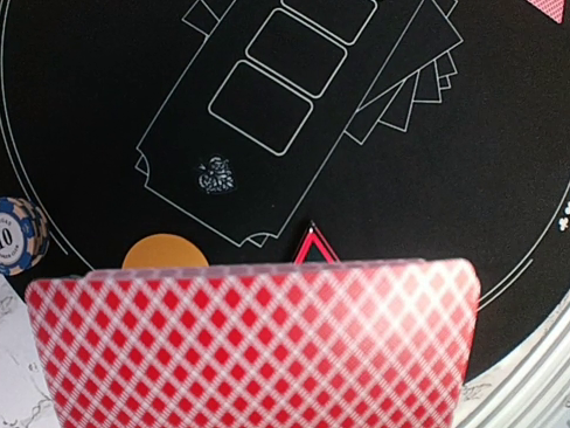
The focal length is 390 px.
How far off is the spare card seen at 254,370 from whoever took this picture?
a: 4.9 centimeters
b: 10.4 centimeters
a

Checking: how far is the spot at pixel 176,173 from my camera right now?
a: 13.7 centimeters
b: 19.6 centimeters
b

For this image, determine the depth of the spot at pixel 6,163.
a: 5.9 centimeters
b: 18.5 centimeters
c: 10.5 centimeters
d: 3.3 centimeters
b

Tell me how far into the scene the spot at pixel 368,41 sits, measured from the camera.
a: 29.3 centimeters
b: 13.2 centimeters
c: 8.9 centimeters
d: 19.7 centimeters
d

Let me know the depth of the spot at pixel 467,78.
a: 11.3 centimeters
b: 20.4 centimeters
b

